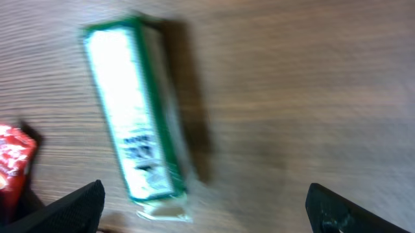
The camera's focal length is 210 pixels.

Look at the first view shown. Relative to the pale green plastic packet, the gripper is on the right.
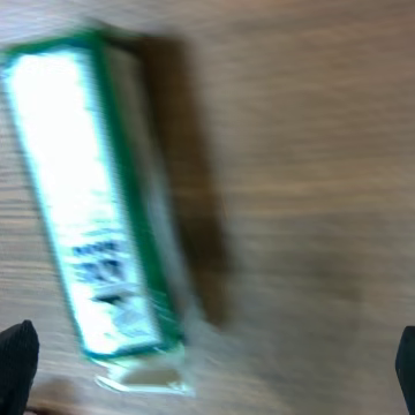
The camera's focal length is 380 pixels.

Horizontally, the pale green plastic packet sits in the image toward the left.
